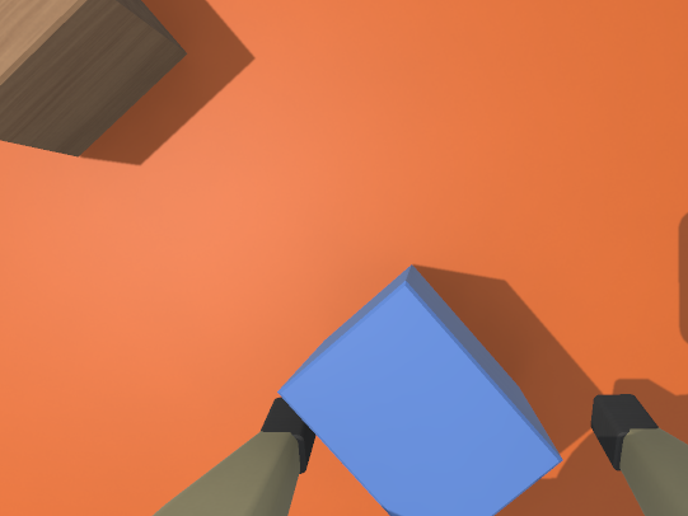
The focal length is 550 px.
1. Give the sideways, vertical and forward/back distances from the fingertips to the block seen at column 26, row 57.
Left 3.4 inches, up 3.1 inches, forward 0.1 inches
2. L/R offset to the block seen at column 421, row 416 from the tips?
Left 0.3 inches
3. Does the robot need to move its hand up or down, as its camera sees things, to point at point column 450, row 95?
Up
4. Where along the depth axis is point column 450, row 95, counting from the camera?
Roughly 5.8 inches
